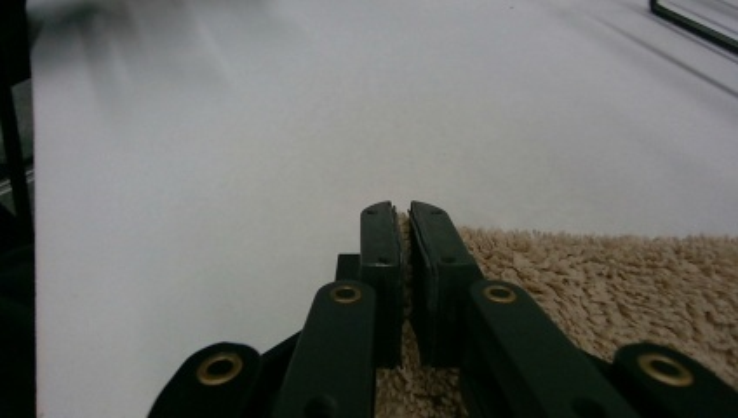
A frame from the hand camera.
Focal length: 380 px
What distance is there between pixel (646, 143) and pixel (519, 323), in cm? About 14.7 centimetres
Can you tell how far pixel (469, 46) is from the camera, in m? About 0.212 metres
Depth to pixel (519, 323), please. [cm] About 6.0 centimetres
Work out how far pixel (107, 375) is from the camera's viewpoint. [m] About 0.135 metres
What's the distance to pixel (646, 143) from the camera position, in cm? About 16.2 centimetres
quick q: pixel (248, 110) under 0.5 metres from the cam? Yes
